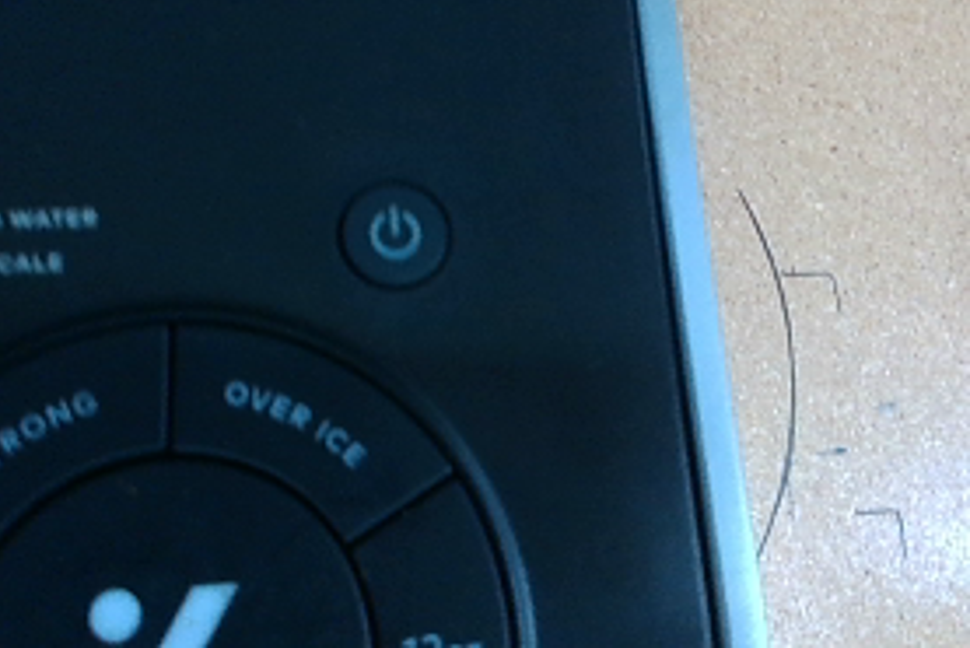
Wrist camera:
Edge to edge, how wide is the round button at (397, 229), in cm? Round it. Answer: 1 centimetre or so.
